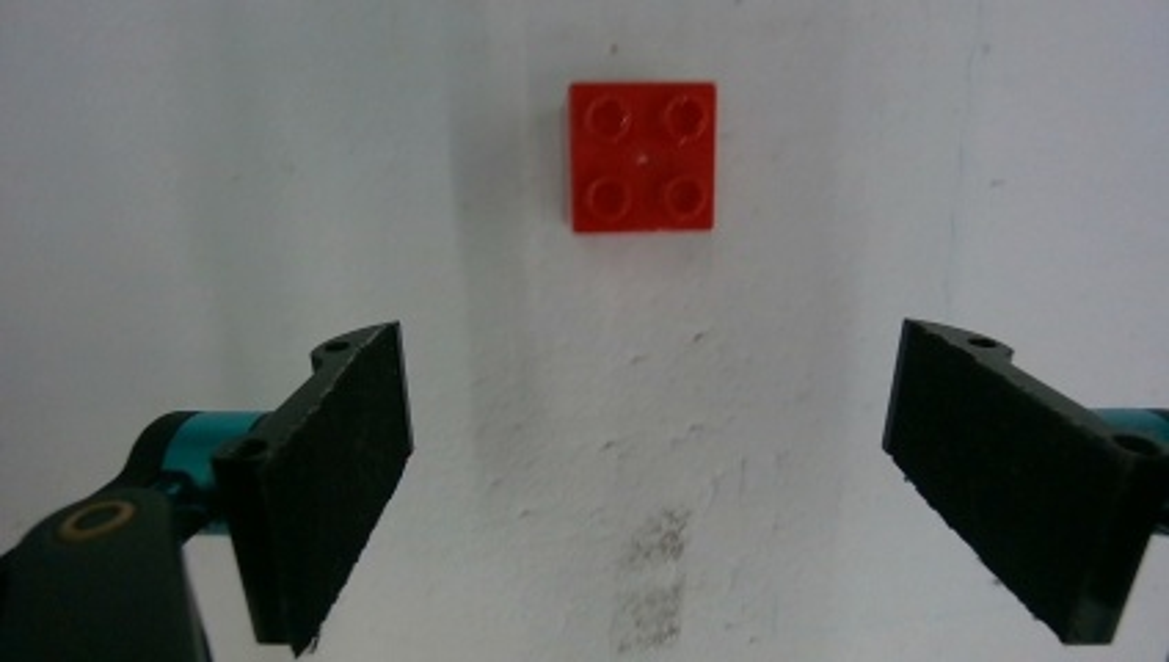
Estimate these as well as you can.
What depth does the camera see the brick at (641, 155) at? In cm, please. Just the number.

13

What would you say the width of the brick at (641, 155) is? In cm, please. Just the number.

3

